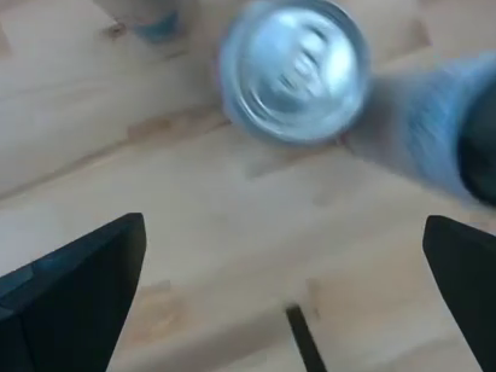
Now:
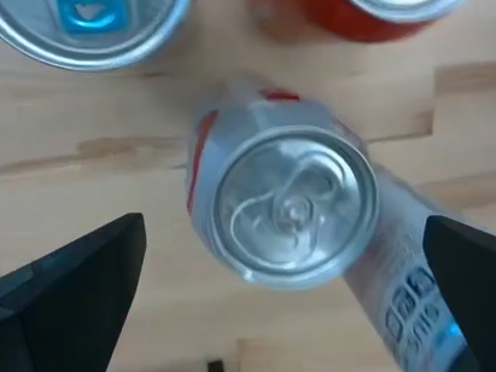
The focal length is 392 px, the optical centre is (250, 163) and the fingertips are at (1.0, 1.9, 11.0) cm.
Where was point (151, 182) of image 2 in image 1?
[194, 149]
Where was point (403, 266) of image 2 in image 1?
[411, 114]
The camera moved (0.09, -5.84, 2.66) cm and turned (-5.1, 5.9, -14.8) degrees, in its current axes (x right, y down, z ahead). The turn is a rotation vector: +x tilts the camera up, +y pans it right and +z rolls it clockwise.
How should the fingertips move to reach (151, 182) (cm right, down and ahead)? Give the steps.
In image 1: (194, 149)
Lens distortion: small
With the camera's turn undone = (194, 149) rotated by (5.1, -5.9, 14.8) degrees = (162, 94)
Disparity in y = 94 - 182 = -88 px
Pixels from centre = 94 - 163 = -69 px
Depth = (focal length * move down - pixels from centre * move ahead) / disparity = (392 * (-5.84) - (-69) * 2.66) / (-88) = (-2289.28 - (-183.54)) / (-88) = -2105.74 / (-88) = 23.9 cm
Right of the camera = (x - centre x) * depth / focal length = (151 - 250) * 23.9 / 392 = -6.0 cm
Down from the camera = (y - centre y) * depth / focal length = (182 - 163) * 23.9 / 392 = 1.2 cm
From the fingertips = (right, down, depth) - fingertips = (-6.0, 1.2, 23.9) - (1.0, 1.9, 11.0) = (-7.0, -0.7, 12.9) cm
Would the fingertips close on that exact spot? no
